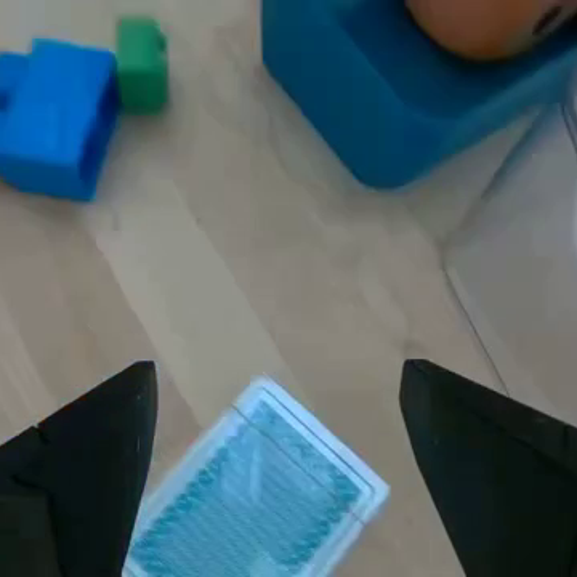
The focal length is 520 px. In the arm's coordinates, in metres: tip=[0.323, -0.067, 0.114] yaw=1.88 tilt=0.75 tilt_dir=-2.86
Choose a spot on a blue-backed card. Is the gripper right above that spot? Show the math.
Blue-backed card: at (260, 483)
Spot straight below the gripper: (245, 440)
Error right in the image ≈ 0.006 m
Error up in the image ≈ -0.017 m
Image right, in the arm's axes = (cos(yaw), sin(yaw)) = (cos(1.88), sin(1.88)) = (-0.304, 0.953)
Image up, in the arm's axes = (-sin(yaw), cos(yaw)) = (-0.953, -0.304)
Move = error right * image right + error up * image up = 0.006 * (-0.304, 0.953) + (-0.017) * (-0.953, -0.304) = (0.014, 0.011) m
New position = tip + move = (0.323, -0.067) + (0.014, 0.011) = (0.337, -0.056) m
Length of the move = sqrt(0.014^2 + 0.011^2) = 0.018 m
Lined up (within 0.02 m)? 0.018 < 0.02, so yes
